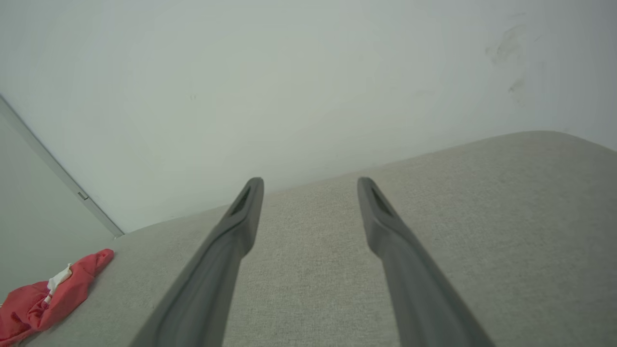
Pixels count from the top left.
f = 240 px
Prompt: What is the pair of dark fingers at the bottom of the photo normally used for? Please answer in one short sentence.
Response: The fingers are normally used for grasping and holding objects.

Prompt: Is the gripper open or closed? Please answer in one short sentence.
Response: The gripper is open.

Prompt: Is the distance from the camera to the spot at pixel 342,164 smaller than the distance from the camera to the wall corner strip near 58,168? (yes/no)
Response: Yes.

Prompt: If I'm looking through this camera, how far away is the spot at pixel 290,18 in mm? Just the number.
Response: 516

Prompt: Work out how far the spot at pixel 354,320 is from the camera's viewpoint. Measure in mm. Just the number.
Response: 222

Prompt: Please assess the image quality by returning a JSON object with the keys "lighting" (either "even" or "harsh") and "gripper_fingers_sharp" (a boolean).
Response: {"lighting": "even", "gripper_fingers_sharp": false}

